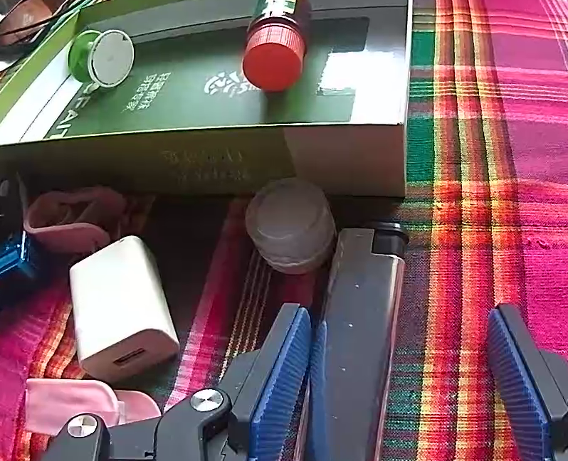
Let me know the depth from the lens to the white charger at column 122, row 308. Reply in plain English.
The camera is separated from the white charger at column 122, row 308 by 13.2 cm.
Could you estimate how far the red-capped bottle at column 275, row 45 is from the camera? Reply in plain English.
The depth of the red-capped bottle at column 275, row 45 is 18.1 cm.
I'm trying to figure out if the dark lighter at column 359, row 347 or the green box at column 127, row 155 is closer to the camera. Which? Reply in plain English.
Checking the dark lighter at column 359, row 347 against the green box at column 127, row 155, the one with less depth is the dark lighter.
